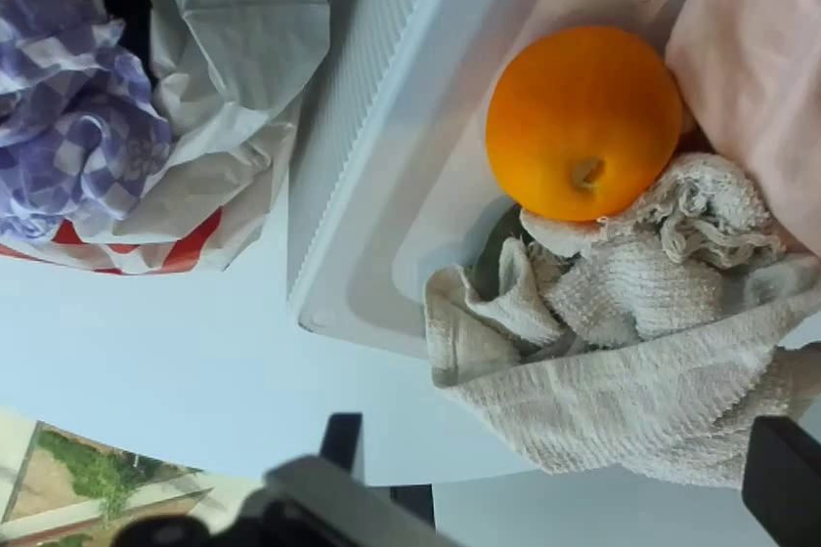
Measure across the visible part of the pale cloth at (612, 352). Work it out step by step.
True span ≈ 16.8 cm
Edge pixels: (517, 453), (761, 196)
Span in pixels = sqrt((761 - 517)^2 + (453 - 196)^2) = 354 px
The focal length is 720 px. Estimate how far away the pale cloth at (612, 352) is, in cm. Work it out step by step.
Distance = focal length * true span / span in pixels = 720 * 16.8 / 354 = 34.2 cm
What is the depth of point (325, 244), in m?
0.358
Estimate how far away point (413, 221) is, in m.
0.357
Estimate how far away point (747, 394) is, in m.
0.328
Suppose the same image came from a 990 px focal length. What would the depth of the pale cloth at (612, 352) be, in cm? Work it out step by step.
Distance = focal length * true span / span in pixels = 990 * 16.8 / 354 = 47.0 cm
